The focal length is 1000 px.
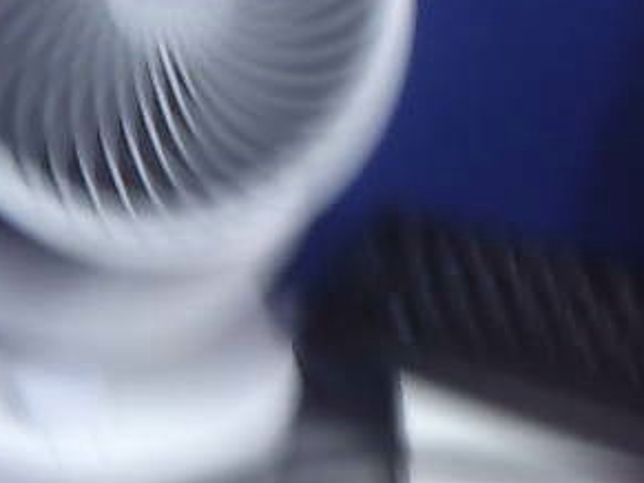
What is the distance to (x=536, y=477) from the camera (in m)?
0.439

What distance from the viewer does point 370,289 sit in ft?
1.697

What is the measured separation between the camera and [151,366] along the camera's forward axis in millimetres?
432

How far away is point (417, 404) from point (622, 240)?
0.643ft

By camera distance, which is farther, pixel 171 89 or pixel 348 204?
pixel 348 204

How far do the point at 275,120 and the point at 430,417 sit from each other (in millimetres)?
174

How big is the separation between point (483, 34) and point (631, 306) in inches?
6.39

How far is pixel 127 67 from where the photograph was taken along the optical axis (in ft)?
1.163

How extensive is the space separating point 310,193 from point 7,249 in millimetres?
124

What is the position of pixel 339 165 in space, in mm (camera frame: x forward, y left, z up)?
(360, -6, 27)

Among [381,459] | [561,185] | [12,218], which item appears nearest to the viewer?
[12,218]

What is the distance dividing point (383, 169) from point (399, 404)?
16.0 centimetres

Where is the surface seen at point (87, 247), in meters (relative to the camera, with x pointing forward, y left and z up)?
(0.357, 0.085, -0.002)

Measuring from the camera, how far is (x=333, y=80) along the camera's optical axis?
1.183 ft

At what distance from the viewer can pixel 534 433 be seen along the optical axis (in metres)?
0.454

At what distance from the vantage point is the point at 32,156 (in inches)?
13.72

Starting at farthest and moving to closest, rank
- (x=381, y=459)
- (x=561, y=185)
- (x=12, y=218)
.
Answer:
1. (x=561, y=185)
2. (x=381, y=459)
3. (x=12, y=218)

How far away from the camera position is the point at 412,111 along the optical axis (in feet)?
1.825

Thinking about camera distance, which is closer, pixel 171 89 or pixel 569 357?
pixel 171 89

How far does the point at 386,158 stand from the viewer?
0.570 metres

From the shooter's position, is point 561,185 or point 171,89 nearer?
point 171,89

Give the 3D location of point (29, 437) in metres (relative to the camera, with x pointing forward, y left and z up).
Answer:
(0.385, 0.114, -0.076)

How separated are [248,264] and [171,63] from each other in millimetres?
102
